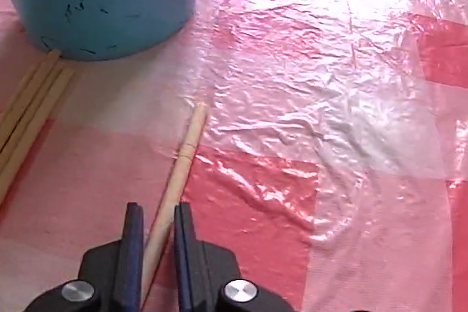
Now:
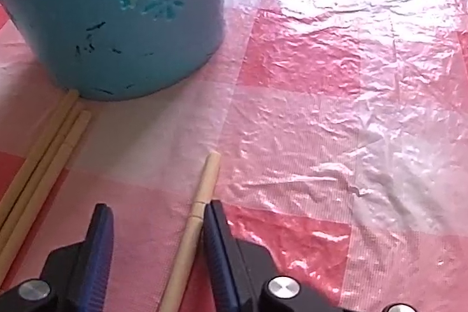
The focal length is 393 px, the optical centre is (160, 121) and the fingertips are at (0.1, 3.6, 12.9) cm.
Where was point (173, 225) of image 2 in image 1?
[159, 165]
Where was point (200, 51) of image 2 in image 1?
[177, 18]
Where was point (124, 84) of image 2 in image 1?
[107, 44]
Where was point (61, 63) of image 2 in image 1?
[48, 23]
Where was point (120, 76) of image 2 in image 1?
[104, 36]
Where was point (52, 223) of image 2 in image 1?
[39, 169]
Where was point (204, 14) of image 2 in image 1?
out of view
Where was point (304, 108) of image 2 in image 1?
[271, 68]
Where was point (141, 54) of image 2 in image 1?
[126, 15]
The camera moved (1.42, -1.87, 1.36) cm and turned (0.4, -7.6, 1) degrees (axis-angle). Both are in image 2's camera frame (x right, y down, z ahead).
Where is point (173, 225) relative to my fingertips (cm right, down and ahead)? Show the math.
In image 1: (159, 165)
Lens distortion: small
With the camera's turn undone = (159, 165) rotated by (-0.4, 7.6, -1) degrees = (212, 168)
Disparity in y = 168 - 225 = -57 px
Pixels from centre = 168 - 121 = 47 px
Depth = (focal length * move down - pixels from centre * move ahead) / disparity = (393 * (-1.87) - 47 * 1.36) / (-57) = (-734.91 - 63.92) / (-57) = -798.83 / (-57) = 14.0 cm
Right of the camera = (x - centre x) * depth / focal length = (173 - 160) * 14.0 / 393 = 0.5 cm
Down from the camera = (y - centre y) * depth / focal length = (225 - 121) * 14.0 / 393 = 3.7 cm
From the fingertips = (right, down, depth) - fingertips = (0.5, 3.7, 14.0) - (0.1, 3.6, 12.9) = (0.4, 0.1, 1.1) cm
Between the fingers? maybe
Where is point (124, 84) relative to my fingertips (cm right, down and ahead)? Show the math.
In image 1: (107, 44)
Lens distortion: small
With the camera's turn undone = (107, 44) rotated by (-0.4, 7.6, -1) degrees = (158, 48)
Disparity in y = 48 - 84 = -36 px
Pixels from centre = 48 - 121 = -73 px
Depth = (focal length * move down - pixels from centre * move ahead) / disparity = (393 * (-1.87) - (-73) * 1.36) / (-36) = (-734.91 - (-99.28)) / (-36) = -635.63 / (-36) = 17.7 cm
Right of the camera = (x - centre x) * depth / focal length = (124 - 160) * 17.7 / 393 = -1.6 cm
Down from the camera = (y - centre y) * depth / focal length = (84 - 121) * 17.7 / 393 = -1.7 cm
From the fingertips = (right, down, depth) - fingertips = (-1.6, -1.7, 17.7) - (0.1, 3.6, 12.9) = (-1.7, -5.3, 4.8) cm
Between the fingers? no
